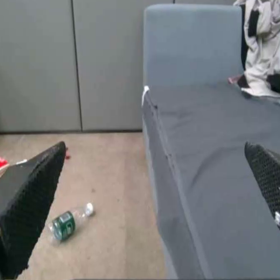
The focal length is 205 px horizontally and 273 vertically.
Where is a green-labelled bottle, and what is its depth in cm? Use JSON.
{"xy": [67, 223], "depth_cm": 69.3}
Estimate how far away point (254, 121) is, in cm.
61.2
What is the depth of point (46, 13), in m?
1.127
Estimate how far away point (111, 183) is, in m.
0.960
